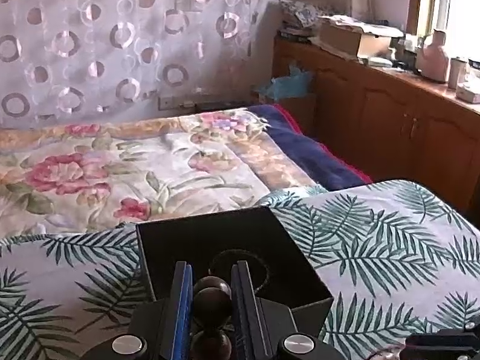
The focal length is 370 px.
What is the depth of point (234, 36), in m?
2.120
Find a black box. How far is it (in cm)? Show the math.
Pixel: (211, 242)
Edge pixels: (137, 234), (320, 279)
Apparent span = sqrt((320 - 137)**2 + (279 - 234)**2) = 188 px
Real span ~ 16.0 cm
Distance from the camera = focal length * real span / apparent span = 370 * 16.0 / 188 = 31.5 cm
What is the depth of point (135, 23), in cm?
189.6
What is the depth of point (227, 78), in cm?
222.7
